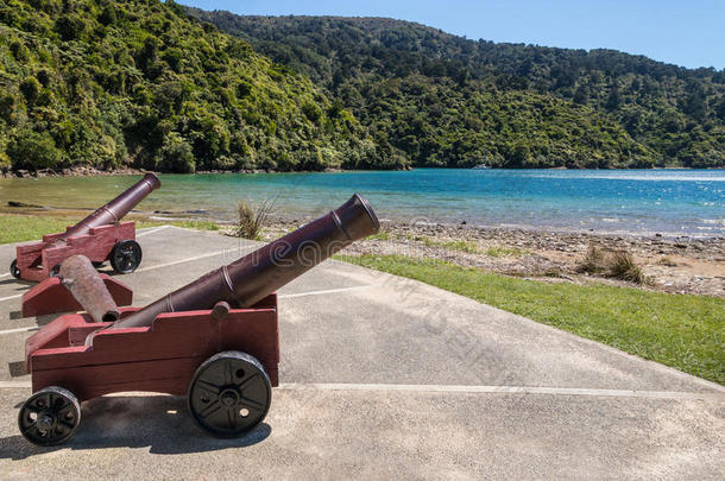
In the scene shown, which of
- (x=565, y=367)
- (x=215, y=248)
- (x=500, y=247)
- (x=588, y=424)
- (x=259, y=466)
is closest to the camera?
(x=259, y=466)

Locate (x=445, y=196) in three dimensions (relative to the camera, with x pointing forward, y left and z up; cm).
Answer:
(4512, -799, 425)

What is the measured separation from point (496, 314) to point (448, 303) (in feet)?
2.11

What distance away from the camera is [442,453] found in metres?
2.89

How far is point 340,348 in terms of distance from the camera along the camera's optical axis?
181 inches

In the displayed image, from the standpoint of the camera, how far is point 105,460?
274 centimetres

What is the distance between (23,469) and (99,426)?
0.49 m

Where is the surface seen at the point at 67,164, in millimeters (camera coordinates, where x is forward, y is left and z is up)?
(61375, 38849, 10005)

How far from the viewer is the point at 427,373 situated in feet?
13.4

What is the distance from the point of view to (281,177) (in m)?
79.5

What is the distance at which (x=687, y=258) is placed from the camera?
52.1 ft

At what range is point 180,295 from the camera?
3139 millimetres

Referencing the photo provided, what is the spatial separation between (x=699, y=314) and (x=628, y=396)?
4115mm

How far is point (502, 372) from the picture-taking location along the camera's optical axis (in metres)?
4.12

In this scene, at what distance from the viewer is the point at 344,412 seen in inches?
132

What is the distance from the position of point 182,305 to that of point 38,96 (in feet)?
248

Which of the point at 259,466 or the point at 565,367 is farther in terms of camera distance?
the point at 565,367

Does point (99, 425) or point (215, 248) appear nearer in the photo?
point (99, 425)

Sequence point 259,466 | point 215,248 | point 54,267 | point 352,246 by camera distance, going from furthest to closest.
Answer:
point 352,246, point 215,248, point 54,267, point 259,466

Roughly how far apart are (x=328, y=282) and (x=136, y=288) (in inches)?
107

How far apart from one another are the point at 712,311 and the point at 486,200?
3561 centimetres

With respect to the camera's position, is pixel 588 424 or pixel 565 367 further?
pixel 565 367

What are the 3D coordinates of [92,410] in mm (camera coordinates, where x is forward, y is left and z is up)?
(3318, 1923, -1209)
